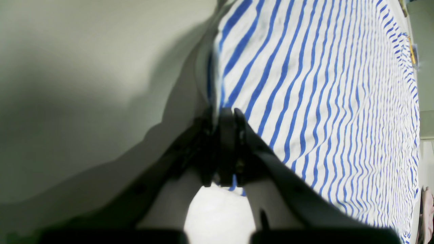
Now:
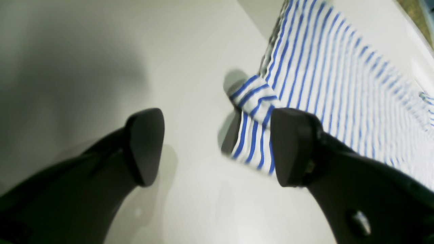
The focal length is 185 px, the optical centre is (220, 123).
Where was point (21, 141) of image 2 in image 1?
out of view
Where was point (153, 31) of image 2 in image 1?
out of view
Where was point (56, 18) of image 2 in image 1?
out of view
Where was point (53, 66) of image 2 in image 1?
out of view
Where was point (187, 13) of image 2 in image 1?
out of view
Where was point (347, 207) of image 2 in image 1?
on the gripper
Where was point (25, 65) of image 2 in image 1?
out of view
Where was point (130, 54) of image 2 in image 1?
out of view
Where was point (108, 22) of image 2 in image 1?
out of view
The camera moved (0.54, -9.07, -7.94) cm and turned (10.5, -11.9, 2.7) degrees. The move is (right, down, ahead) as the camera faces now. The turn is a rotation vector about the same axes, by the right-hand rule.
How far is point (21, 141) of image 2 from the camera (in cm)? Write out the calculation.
In image 1: out of view, so can't triangulate
Depth: about 14.2 cm
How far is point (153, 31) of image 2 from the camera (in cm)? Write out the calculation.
In image 1: out of view, so can't triangulate
Depth: about 21.7 cm
